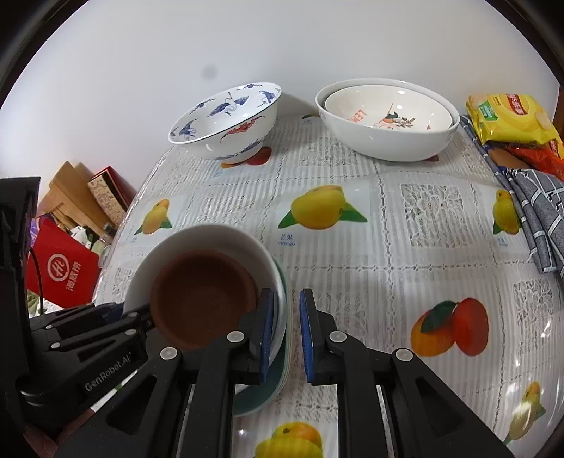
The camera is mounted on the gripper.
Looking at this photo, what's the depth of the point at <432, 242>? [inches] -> 6.9 inches
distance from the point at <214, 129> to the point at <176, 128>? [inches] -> 2.9 inches
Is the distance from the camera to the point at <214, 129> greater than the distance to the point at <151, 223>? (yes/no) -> Yes
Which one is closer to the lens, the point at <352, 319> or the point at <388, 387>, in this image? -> The point at <388, 387>
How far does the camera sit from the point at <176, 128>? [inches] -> 11.0 inches
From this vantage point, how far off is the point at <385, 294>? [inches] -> 6.5 inches
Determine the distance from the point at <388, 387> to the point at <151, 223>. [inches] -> 13.5 inches
